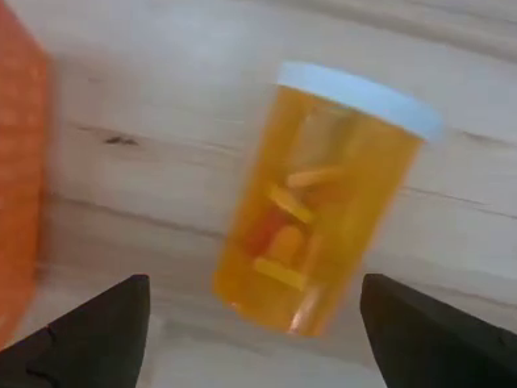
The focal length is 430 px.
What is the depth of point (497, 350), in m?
0.07
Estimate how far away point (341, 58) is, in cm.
13.7
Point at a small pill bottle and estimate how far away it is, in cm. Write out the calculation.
Position in the image: (326, 201)
Opposite edges: (287, 332), (366, 79)
Apparent size = sqrt((366 - 287)^2 + (332 - 79)^2) = 265 px
Physical size ≈ 8.4 cm
Distance = focal length * physical size / apparent size = 430 * 8.4 / 265 = 13.6 cm
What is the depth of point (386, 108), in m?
0.13
